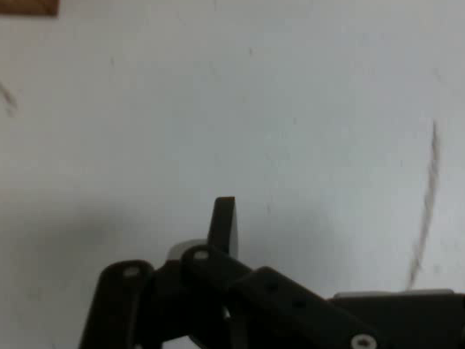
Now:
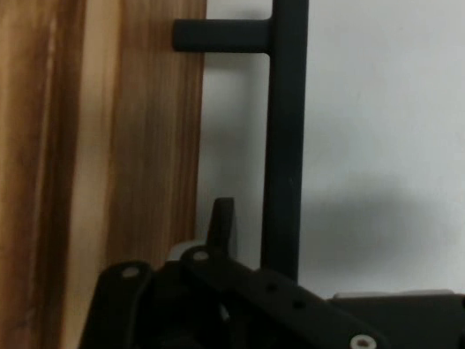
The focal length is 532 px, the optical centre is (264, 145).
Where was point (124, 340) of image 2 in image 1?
on the gripper
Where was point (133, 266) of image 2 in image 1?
on the gripper
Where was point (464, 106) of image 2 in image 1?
out of view
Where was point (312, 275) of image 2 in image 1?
out of view
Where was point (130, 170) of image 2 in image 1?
out of view
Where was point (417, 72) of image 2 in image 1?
out of view
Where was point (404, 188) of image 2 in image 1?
out of view
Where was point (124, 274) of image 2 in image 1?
on the gripper
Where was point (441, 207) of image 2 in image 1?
out of view
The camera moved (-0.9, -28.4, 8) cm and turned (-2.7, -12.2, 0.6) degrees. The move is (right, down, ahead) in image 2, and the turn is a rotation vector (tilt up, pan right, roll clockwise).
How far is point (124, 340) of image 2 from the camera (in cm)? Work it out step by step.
Same point in image 1: it moves with the camera, so can't triangulate
Depth by eye ~ 10.1 cm
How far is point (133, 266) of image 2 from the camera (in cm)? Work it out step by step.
Same point in image 1: it moves with the camera, so can't triangulate
Depth by eye ~ 13.0 cm
